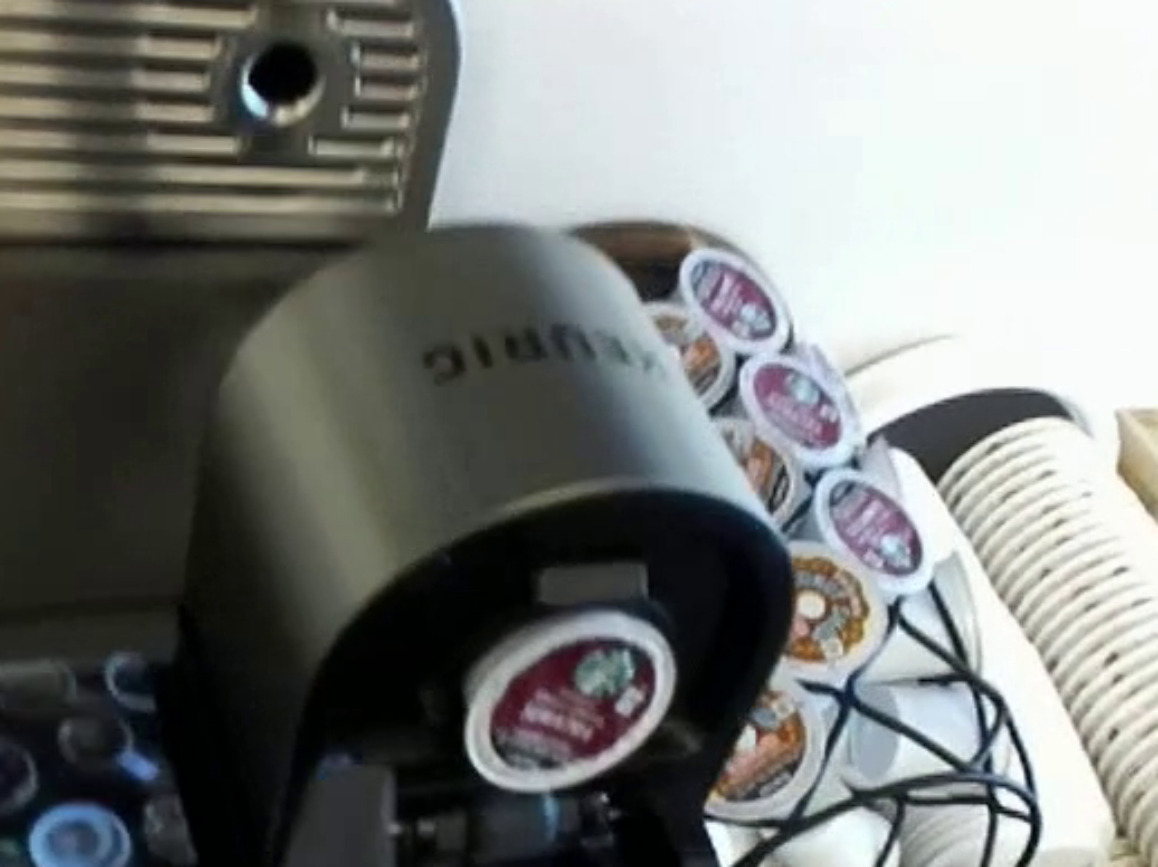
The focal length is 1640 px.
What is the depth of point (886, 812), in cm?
62.0
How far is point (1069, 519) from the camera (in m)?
0.782
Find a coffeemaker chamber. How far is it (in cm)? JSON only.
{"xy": [718, 633], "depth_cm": 39.1}
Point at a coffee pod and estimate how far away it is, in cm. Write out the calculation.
Position in the image: (571, 700)
Opposite edges: (464, 725), (673, 678)
Size in pixels = √((673 − 464)² + (725 − 678)²) = 214 px
True size ≈ 4.9 cm
Depth = focal length × true size ÷ size in pixels = 1640 × 4.9 ÷ 214 = 37.6 cm
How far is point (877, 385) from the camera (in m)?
0.776
